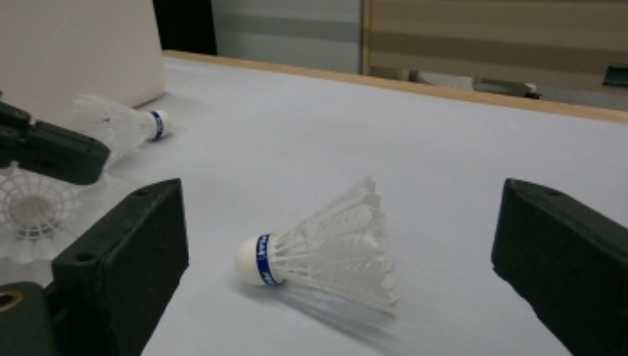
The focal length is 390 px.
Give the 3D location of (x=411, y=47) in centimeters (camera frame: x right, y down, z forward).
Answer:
(36.2, -48.5, 143.5)

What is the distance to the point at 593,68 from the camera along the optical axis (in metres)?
1.19

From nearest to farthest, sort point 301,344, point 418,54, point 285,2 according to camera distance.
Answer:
point 301,344 → point 418,54 → point 285,2

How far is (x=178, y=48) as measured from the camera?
1.47m

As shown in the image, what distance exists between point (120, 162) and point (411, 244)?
0.820ft

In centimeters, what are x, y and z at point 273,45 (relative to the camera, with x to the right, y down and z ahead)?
(-17.6, -57.0, 165.2)

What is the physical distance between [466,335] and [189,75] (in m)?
0.48

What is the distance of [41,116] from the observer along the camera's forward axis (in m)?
0.34

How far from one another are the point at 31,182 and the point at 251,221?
0.13 meters

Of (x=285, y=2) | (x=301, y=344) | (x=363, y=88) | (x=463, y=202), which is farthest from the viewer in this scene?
(x=285, y=2)

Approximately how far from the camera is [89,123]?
310 millimetres

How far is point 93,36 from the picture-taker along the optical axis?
360 millimetres

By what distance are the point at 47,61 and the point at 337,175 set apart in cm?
27.3

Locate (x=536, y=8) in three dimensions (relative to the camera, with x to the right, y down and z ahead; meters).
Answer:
(0.682, -0.522, 1.188)

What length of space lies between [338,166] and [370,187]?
11.9 centimetres

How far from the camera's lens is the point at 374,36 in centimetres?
147.8

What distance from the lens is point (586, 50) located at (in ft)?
3.87

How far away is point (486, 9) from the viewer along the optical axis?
1257 mm

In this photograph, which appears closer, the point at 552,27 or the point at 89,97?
the point at 89,97

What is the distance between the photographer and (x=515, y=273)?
9.4cm

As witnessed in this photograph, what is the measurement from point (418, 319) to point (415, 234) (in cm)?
6.2

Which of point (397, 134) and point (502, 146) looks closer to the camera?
point (502, 146)

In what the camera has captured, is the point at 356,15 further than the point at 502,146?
Yes
